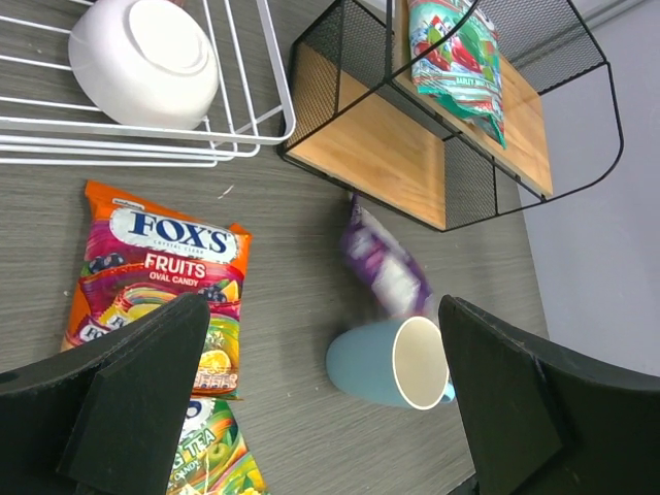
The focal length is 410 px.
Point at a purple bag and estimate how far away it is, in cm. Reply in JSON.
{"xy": [382, 263], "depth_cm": 41.8}
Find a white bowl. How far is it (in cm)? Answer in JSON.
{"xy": [142, 61], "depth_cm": 27.8}
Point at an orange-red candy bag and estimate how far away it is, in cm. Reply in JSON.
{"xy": [150, 253], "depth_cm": 29.3}
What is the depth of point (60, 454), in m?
0.067
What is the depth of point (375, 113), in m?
0.541
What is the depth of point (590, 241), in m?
0.768
